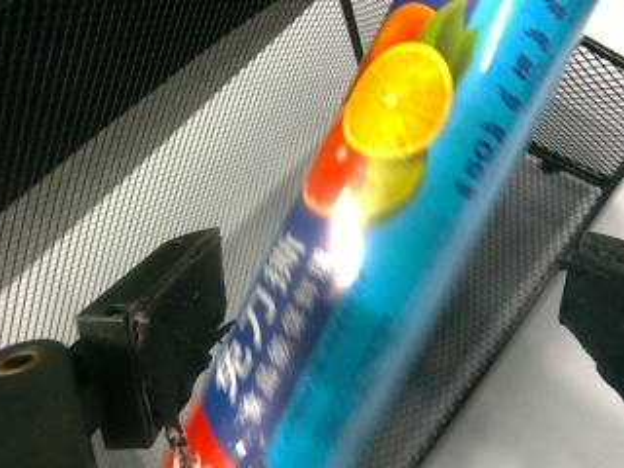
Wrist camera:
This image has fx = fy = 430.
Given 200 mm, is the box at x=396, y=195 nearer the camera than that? yes
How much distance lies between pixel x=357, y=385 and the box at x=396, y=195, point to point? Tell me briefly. Somewhere around 52 mm.
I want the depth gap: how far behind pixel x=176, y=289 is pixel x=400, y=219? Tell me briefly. About 34 mm.
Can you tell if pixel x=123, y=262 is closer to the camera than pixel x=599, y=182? no
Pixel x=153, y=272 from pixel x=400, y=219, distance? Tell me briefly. About 61 mm, straight-line.
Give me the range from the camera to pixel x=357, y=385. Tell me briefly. Depth: 115 mm.
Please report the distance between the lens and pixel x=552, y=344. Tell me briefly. 188 mm.
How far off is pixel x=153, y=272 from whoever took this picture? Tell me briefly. Its depth is about 77 mm.
